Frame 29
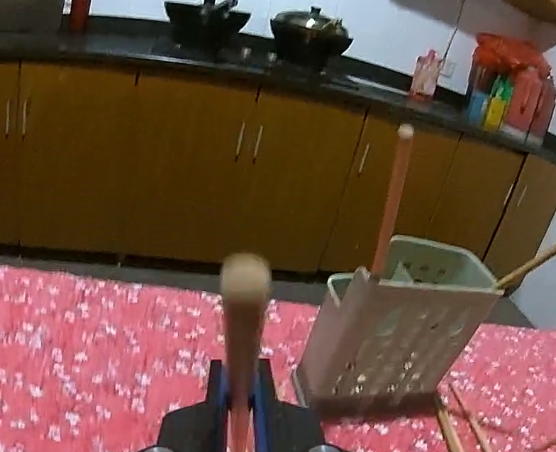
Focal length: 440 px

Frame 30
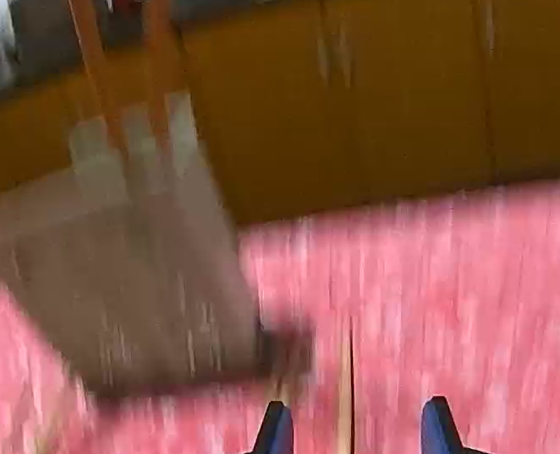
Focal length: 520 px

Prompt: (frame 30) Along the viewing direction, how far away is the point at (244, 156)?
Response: approx. 1.47 m

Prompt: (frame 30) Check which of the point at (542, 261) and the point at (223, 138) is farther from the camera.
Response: the point at (223, 138)

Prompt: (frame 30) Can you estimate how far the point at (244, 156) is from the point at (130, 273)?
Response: approx. 1.24 m

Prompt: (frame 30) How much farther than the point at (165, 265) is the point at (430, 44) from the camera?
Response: approx. 1.01 m

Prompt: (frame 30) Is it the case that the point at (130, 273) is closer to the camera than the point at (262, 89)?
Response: yes

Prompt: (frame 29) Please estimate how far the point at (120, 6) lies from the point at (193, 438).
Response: approx. 1.90 m

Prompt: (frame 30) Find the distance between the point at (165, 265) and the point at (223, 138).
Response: approx. 1.23 m

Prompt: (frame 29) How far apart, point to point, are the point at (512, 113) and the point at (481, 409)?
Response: approx. 1.85 m

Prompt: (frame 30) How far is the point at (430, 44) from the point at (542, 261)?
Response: approx. 1.09 m

